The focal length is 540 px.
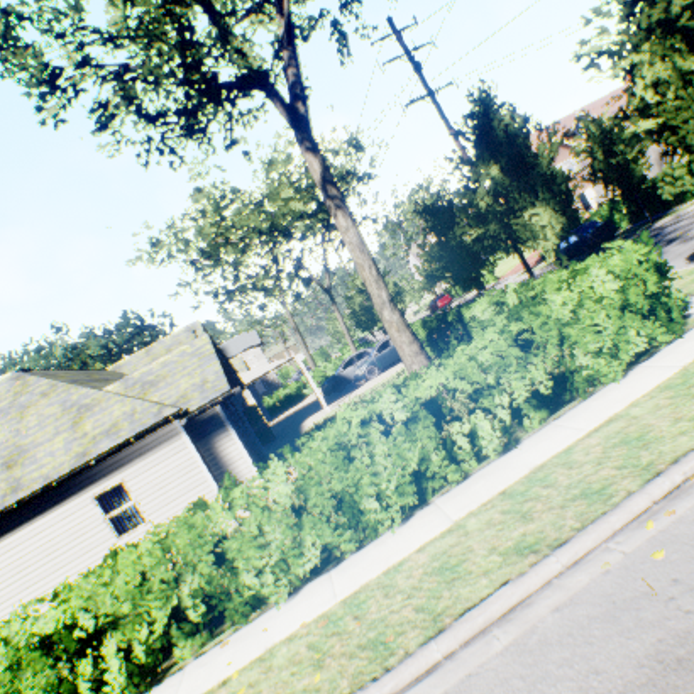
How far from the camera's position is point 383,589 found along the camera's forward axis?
6.42m

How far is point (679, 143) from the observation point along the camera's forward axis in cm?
969

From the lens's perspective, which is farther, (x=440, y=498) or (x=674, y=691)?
(x=440, y=498)

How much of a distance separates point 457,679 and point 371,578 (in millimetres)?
2511

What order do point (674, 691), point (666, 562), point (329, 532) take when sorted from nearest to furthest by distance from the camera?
point (674, 691) < point (666, 562) < point (329, 532)

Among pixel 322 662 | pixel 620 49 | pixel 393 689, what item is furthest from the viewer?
pixel 620 49

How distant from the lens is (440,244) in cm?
2400

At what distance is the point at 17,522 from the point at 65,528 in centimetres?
125

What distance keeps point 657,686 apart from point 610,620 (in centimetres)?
74

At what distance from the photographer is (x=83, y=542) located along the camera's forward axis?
16552mm

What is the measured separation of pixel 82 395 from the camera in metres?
18.8

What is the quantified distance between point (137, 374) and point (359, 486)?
13333 millimetres

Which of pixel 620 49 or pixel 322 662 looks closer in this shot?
pixel 322 662

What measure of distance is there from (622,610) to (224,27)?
14966 millimetres

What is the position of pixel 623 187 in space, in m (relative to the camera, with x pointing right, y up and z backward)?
(13.86, 8.01, -25.57)

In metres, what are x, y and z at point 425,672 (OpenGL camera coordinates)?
(0.72, -2.86, -4.81)

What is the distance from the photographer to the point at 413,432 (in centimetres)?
819

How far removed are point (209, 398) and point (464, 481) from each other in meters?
10.7

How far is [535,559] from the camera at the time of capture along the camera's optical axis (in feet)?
17.0

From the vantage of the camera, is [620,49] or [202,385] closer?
[620,49]

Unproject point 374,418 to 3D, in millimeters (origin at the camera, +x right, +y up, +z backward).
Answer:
(450, -1053, -8061)

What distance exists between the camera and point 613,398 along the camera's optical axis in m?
7.79

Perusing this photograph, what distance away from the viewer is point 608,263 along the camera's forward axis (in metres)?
9.25
